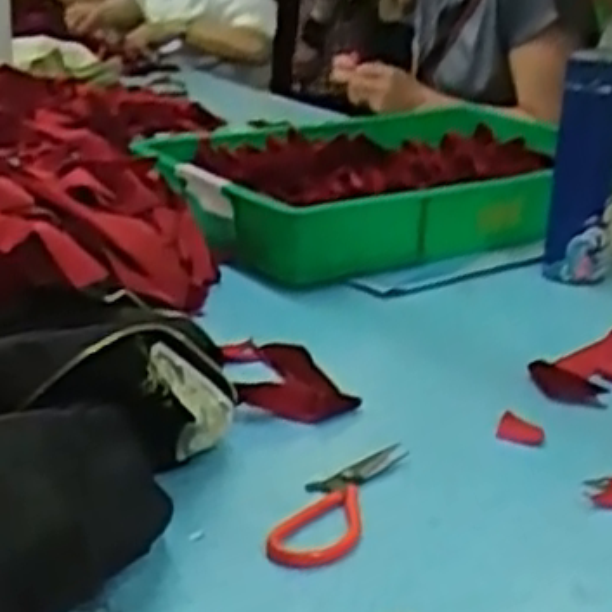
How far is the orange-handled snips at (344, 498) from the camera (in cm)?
71.7
